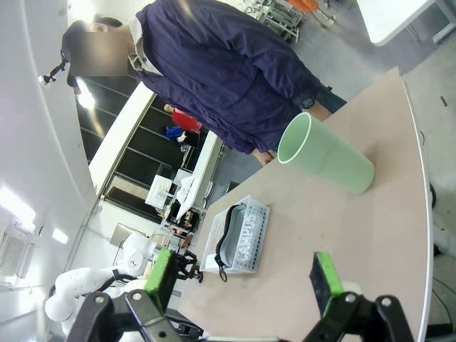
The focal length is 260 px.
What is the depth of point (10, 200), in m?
2.09
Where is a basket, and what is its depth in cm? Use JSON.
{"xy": [246, 261], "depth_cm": 64.4}
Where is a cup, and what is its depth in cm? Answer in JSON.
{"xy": [311, 147], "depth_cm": 35.1}
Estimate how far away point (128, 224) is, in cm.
553.1
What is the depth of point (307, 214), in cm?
54.4
